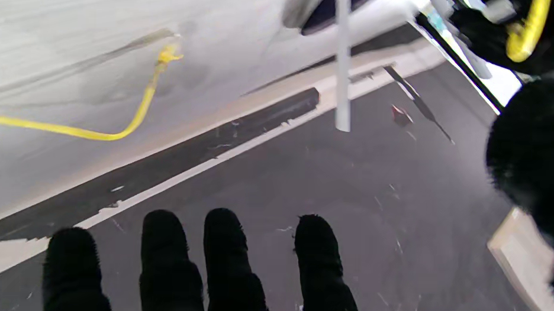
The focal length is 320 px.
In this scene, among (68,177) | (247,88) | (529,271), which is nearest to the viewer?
(68,177)

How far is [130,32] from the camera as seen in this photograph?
255mm

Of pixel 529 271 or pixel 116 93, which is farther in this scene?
pixel 529 271

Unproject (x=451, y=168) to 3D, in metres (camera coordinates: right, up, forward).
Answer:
(0.421, -0.033, 0.796)

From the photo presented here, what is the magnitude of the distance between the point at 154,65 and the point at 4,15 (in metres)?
0.145

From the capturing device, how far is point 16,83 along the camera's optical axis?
0.225 metres

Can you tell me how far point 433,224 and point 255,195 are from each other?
1.302 feet

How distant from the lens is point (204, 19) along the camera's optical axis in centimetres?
30.4

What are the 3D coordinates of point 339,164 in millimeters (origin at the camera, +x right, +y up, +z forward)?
(124, -19, 654)

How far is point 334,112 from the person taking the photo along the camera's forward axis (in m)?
0.713

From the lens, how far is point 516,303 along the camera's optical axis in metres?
0.683

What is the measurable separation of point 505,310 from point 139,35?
0.816 m

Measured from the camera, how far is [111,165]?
0.461 metres

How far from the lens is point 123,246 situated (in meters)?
0.448

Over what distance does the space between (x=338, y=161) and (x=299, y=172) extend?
0.098 m

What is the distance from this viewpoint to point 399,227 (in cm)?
64.7

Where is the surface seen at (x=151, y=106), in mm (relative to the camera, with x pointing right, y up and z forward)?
(-154, 60, 391)

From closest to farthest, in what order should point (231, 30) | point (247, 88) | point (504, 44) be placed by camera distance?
1. point (504, 44)
2. point (231, 30)
3. point (247, 88)

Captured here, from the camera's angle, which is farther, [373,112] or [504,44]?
[373,112]

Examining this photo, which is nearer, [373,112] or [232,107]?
[232,107]

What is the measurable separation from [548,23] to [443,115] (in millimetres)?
704

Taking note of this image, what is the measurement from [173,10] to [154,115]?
185 mm

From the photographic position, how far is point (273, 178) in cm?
57.9
